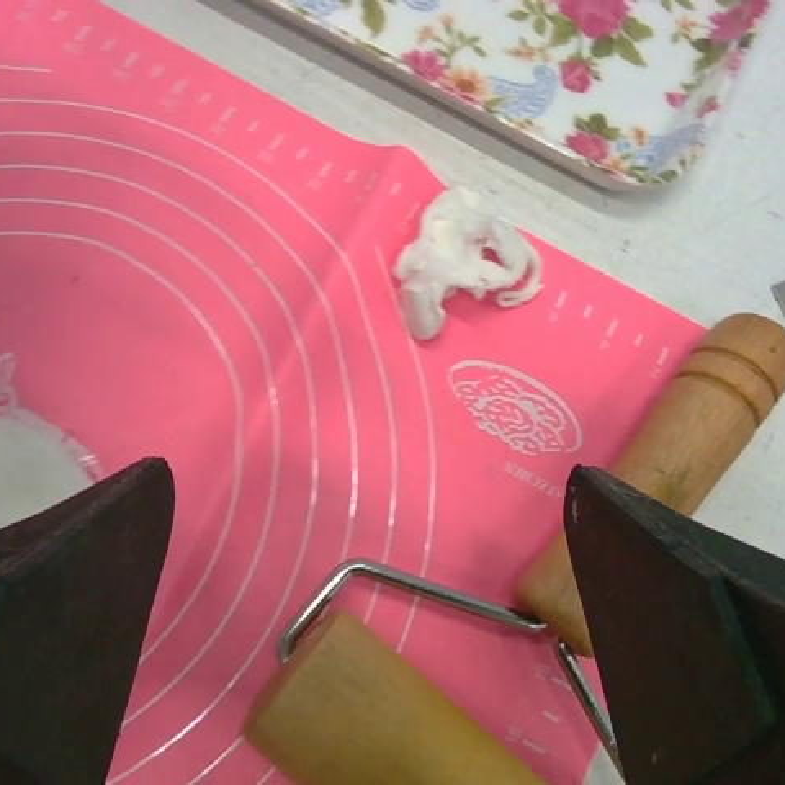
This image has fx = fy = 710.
### Reading the picture as a north-up map, is the wooden rolling pin at (355, 723) further south than the wooden-handled roller at (712, 408)?
yes

### If you numbered the wooden-handled roller at (712, 408) and the wooden rolling pin at (355, 723) from left to right, which would get number 1: the wooden-handled roller at (712, 408) or the wooden rolling pin at (355, 723)?
the wooden rolling pin

### Looking through the camera, which side of the wooden rolling pin at (355, 723) does the wooden-handled roller at (712, 408) sit on, right or left?
right

### Sorting the wooden-handled roller at (712, 408) and the wooden rolling pin at (355, 723) by pixel row counted from the top, smallest first, which ends up first in the list: the wooden-handled roller at (712, 408) or the wooden rolling pin at (355, 723)?
the wooden-handled roller

